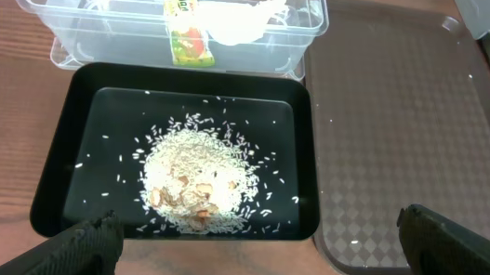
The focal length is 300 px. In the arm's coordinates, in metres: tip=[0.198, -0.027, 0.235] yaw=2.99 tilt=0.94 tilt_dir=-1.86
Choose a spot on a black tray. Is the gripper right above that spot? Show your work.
Black tray: pixel (124, 98)
Where the gripper would land: (212, 255)
Offset right in the picture ≈ -0.119 m
Offset up in the picture ≈ 0.171 m
Picture right, in the arm's axes = (cos(yaw), sin(yaw)) = (cos(2.99), sin(2.99)) = (-0.989, 0.151)
Picture up, in the arm's axes = (-sin(yaw), cos(yaw)) = (-0.151, -0.989)
Move = offset right * picture right + offset up * picture up = -0.119 * (-0.989, 0.151) + 0.171 * (-0.151, -0.989) = (0.092, -0.187) m
Goal = tip + move = (0.198, -0.027) + (0.092, -0.187) = (0.290, -0.214) m
Distance to move = sqrt(0.092^2 + (-0.187)^2) = 0.208 m
Lined up (within 0.02 m)? 0.208 >= 0.02, so no
